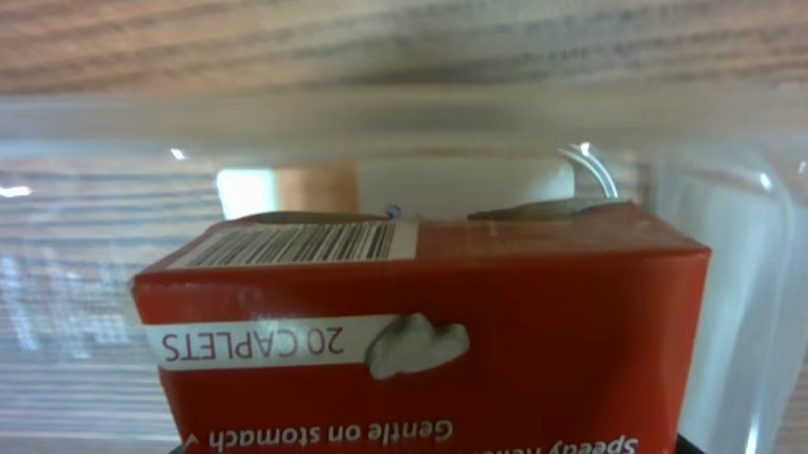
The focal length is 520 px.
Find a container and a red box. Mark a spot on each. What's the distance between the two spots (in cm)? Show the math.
Container: pixel (791, 173), depth ≈ 14.9 cm
Red box: pixel (424, 370), depth ≈ 5.9 cm
Difference in the image plane ≈ 11.1 cm
Depth difference = 14.9 − 5.9 = 9.0 cm
Distance = √(difference in the image plane² + depth difference²) = √(11.1² + 9.0²) = 14.3 cm
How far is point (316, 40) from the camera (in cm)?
14.6
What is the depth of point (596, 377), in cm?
6.1
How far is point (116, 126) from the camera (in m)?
0.157
